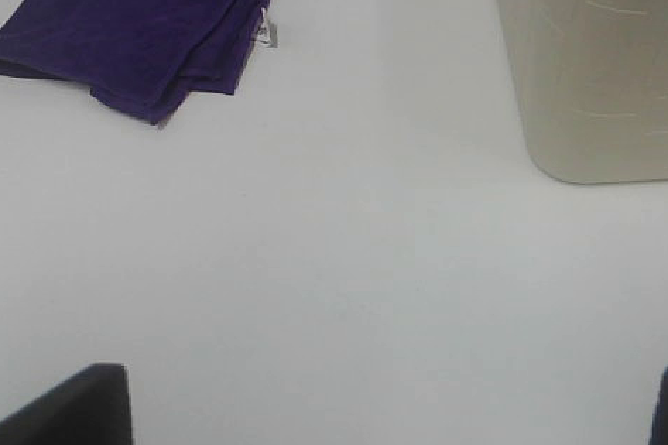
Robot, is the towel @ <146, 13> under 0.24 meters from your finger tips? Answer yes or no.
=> No.
